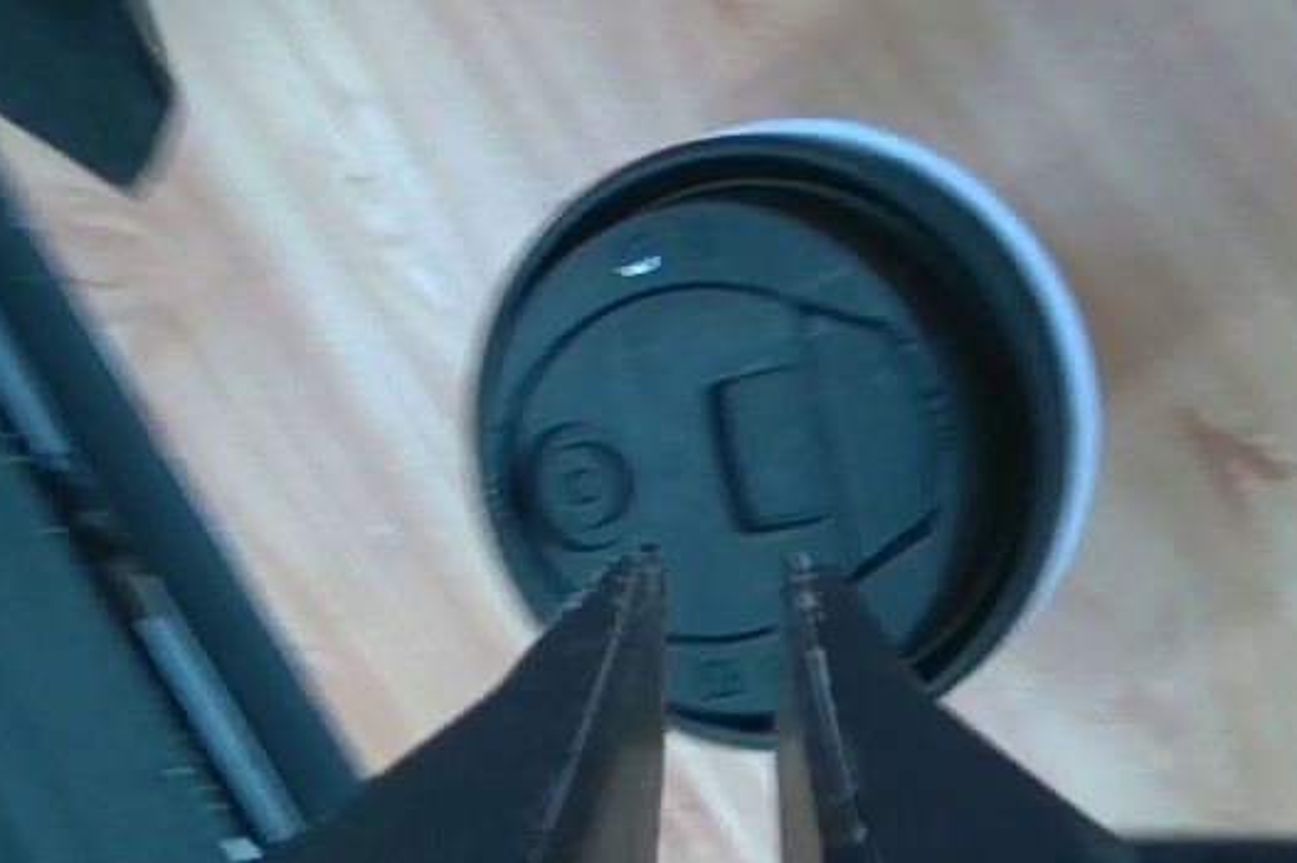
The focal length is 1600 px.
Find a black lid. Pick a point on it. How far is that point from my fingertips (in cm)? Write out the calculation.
Where the fingertips would meet: at (712, 592), depth ≈ 14.9 cm
Black lid: at (768, 373), depth ≈ 21.4 cm
Forward = object depth - fingertip depth = 21.4 - 14.9 = 6.5 cm
Right of the fingertips ≈ 0.7 cm
Down from the fingertips ≈ -2.2 cm
Distance = √(forward² + right² + down²) = √(6.5² + 0.7² + (-2.2)²) = 6.9 cm
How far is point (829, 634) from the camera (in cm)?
11.8
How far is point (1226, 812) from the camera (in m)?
0.31
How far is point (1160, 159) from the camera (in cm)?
30.2
